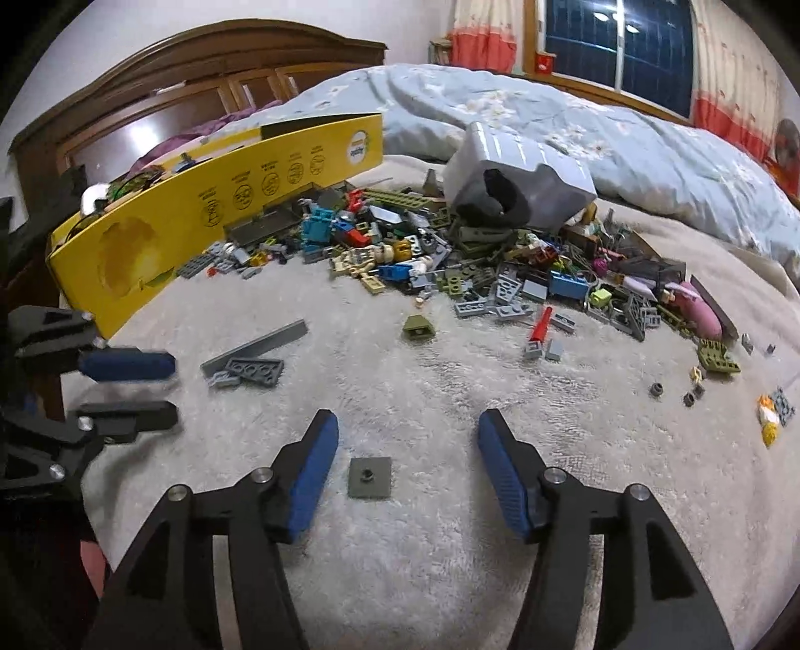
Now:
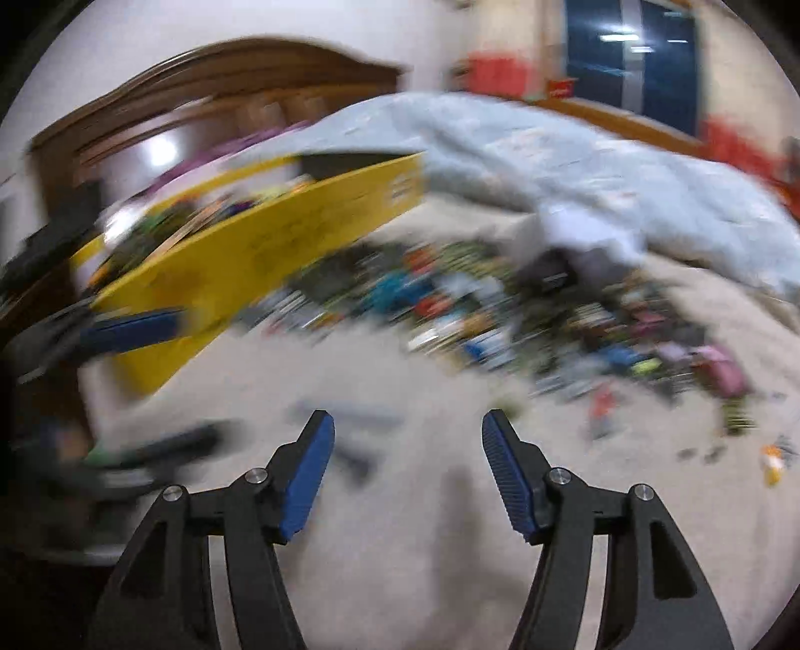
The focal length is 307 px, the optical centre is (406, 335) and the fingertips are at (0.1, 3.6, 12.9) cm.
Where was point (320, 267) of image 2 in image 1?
[265, 214]
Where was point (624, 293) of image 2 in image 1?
[580, 228]
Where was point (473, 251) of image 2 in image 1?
[418, 193]
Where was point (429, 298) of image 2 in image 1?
[355, 229]
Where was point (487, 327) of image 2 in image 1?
[413, 254]
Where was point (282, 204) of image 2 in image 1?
[231, 156]
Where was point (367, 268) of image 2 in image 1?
[304, 210]
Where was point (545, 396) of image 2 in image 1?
[470, 317]
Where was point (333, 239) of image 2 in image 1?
[284, 191]
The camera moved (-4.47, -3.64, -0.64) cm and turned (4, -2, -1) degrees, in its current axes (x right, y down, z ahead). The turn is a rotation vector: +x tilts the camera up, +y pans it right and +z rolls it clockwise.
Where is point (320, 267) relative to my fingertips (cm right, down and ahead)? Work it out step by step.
Match in image 1: (265, 214)
Lens distortion: too large to triangulate
Depth ≈ 27.3 cm
Right of the camera ≈ -8.0 cm
Down from the camera ≈ -6.3 cm
From the fingertips = (right, down, depth) - fingertips = (-8.0, -6.3, 27.3) - (0.1, 3.6, 12.9) = (-8.1, -9.9, 14.4) cm
Is that point where the fingertips would close? no
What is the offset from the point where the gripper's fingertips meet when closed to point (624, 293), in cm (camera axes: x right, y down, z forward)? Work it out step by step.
Match in image 1: (580, 228)
Lens distortion: too large to triangulate
Depth ≈ 22.9 cm
Right of the camera ≈ 20.1 cm
Down from the camera ≈ -3.9 cm
From the fingertips = (right, down, depth) - fingertips = (20.1, -3.9, 22.9) - (0.1, 3.6, 12.9) = (20.0, -7.5, 10.0) cm
Is that point where the fingertips would close? no
